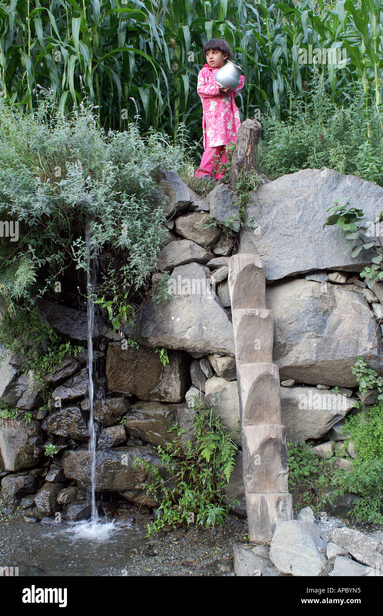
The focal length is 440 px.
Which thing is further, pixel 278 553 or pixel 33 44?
pixel 33 44

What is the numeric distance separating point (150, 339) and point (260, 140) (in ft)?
10.4

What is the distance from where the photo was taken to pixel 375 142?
190 inches

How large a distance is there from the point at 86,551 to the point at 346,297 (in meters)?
3.12

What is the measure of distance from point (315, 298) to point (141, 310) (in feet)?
5.41

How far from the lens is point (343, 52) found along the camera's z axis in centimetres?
573

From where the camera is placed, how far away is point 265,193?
440cm

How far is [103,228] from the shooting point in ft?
13.6

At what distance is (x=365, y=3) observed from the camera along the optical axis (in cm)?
486

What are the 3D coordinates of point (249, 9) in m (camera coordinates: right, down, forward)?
(0.92, -4.72, 7.02)

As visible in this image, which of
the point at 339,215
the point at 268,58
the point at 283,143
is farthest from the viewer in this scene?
the point at 268,58

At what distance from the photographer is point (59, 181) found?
4.16m

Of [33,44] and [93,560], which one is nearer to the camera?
[93,560]

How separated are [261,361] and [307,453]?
0.97 m

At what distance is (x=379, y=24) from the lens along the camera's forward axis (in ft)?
16.5

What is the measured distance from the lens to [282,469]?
3.42 m

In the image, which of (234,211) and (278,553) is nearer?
(278,553)

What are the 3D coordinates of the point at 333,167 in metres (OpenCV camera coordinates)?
(1.53, -1.51, 4.79)

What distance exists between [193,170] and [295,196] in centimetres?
122

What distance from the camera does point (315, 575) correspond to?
113 inches

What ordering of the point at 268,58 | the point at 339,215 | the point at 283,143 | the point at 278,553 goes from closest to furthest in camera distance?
the point at 278,553
the point at 339,215
the point at 283,143
the point at 268,58

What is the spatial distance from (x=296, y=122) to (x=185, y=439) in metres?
3.66

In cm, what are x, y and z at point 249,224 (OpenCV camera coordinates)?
(56, -80, 430)
